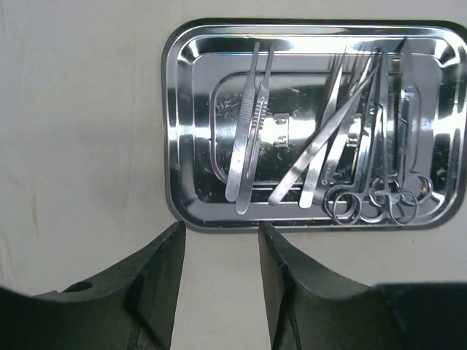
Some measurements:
Input: How far am I from the steel tray at (206,58), measured at the fingertips (inches)? A rough figure will do.
Output: Roughly 5 in
